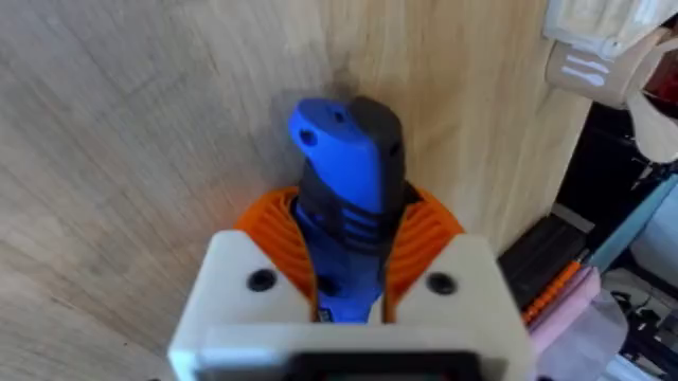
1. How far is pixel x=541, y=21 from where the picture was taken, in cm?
28.6 cm
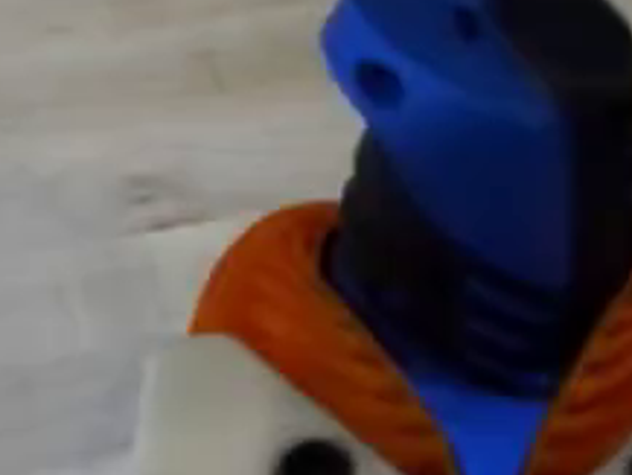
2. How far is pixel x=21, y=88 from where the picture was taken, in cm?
51.4 cm
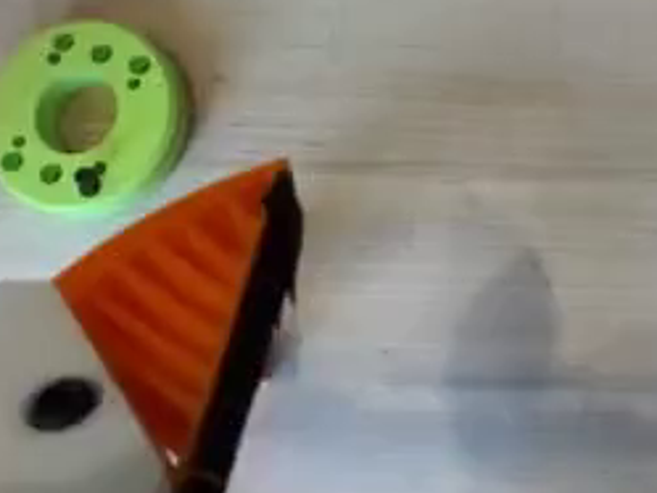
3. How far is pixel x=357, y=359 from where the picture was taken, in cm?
42.7 cm
